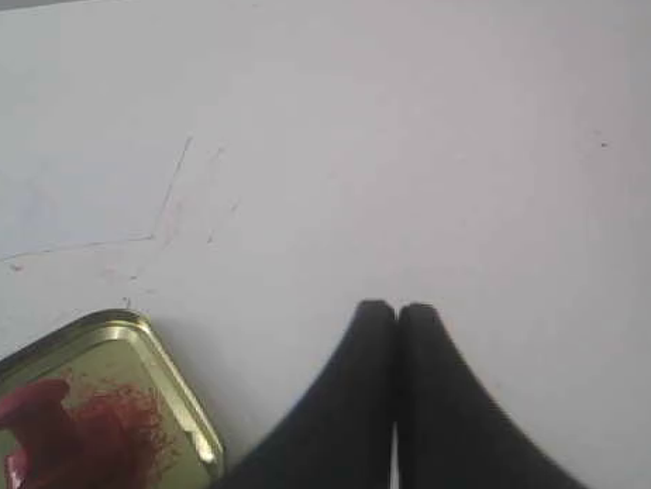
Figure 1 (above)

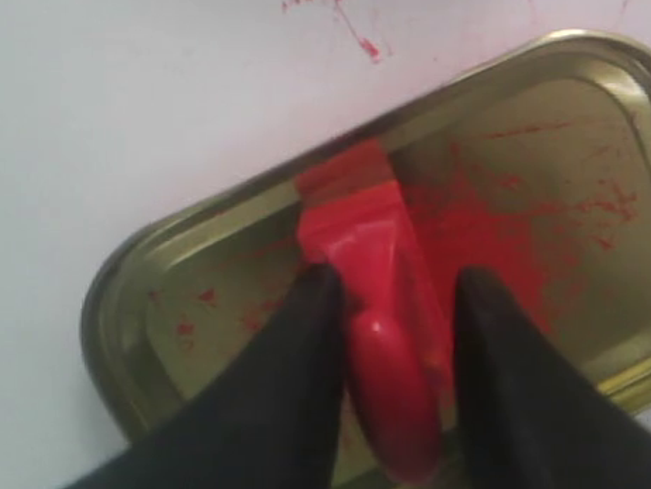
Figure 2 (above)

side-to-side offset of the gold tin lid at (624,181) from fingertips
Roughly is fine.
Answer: 0.05 metres to the right
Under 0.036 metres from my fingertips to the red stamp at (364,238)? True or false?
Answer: true
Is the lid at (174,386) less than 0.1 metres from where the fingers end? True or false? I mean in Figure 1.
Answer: false
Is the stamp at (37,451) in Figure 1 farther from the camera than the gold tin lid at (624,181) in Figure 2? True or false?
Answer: true
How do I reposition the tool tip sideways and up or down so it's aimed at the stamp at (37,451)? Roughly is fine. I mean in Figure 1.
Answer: 0.13 metres to the left, 0.12 metres down
